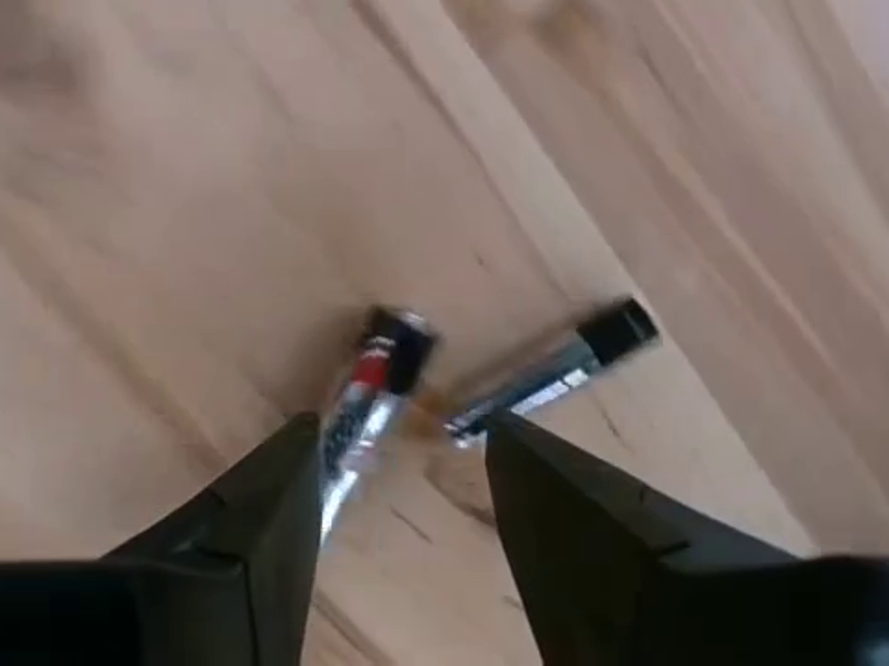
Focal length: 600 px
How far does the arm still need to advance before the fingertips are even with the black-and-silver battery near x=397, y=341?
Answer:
0.6 inches or so.
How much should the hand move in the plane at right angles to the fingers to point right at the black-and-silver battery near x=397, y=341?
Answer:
I'd say 0.1 inches to the left and 0.5 inches up.
